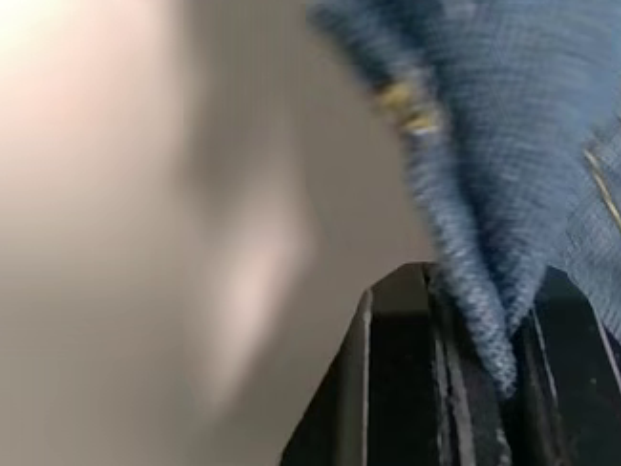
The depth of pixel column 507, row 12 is 71 mm.
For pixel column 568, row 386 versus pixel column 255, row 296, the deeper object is pixel column 255, row 296.
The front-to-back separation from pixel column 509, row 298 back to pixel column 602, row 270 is 33 mm.
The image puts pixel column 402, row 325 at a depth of 70 mm.
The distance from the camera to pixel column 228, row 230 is 105 mm.
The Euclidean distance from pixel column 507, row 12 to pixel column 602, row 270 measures 48 mm.
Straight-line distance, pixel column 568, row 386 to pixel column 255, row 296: 52 mm.
